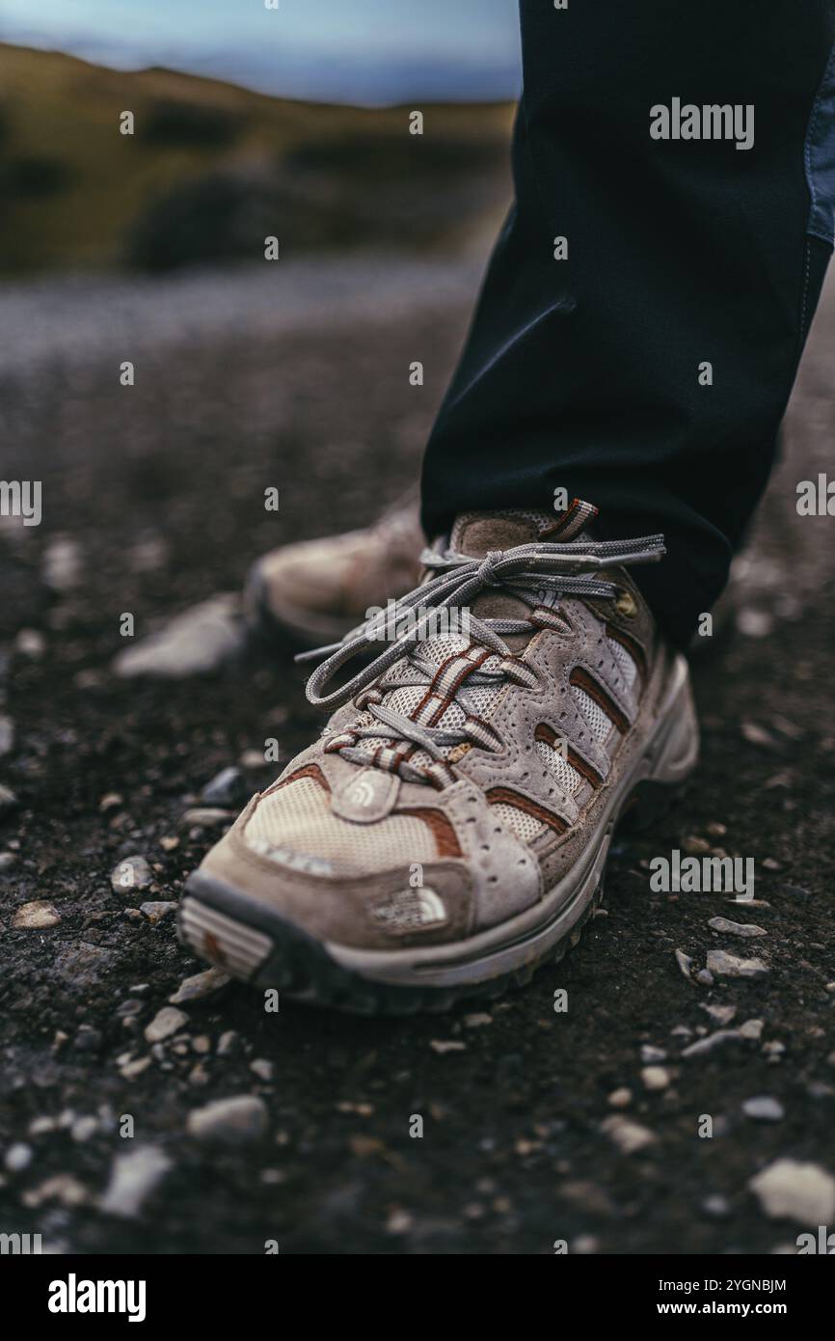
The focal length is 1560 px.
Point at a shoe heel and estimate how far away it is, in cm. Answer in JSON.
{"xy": [666, 758], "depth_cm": 66.7}
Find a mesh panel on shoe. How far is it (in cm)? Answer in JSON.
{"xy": [336, 834], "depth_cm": 54.1}
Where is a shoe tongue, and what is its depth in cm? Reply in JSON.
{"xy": [518, 527], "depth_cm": 62.5}
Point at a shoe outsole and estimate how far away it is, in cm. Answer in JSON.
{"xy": [326, 978], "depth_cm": 51.9}
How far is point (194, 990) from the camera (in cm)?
56.5
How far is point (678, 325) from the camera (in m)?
0.599
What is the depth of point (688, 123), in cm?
58.0
